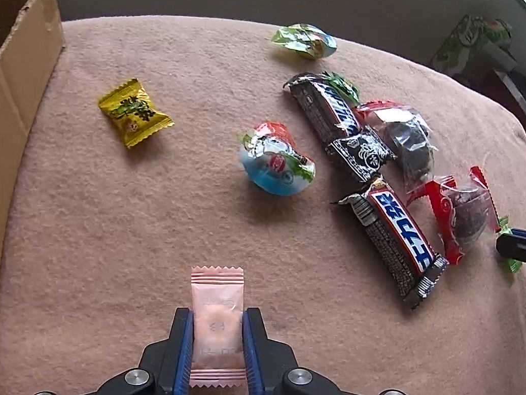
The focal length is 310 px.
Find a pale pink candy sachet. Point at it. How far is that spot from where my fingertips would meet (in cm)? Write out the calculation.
Where the fingertips would meet: pixel (216, 319), depth ~ 13.1 cm
Pale pink candy sachet: pixel (217, 326), depth ~ 11.8 cm
Ahead = object depth - fingertip depth = 11.8 - 13.1 = -1.3 cm
Right of the fingertips ~ 0.0 cm
Down from the fingertips ~ 0.0 cm
Distance = sqrt(ahead**2 + right**2 + down**2) = sqrt((-1.3)**2 + 0.0**2 + 0.0**2) = 1.3 cm
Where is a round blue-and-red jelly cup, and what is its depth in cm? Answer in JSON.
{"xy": [275, 164], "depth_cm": 14.8}
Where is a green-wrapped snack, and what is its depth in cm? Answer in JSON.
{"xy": [305, 42], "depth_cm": 19.3}
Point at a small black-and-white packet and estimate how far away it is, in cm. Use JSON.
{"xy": [363, 151], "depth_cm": 15.6}
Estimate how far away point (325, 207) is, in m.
0.17
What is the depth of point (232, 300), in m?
0.12
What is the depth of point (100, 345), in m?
0.12
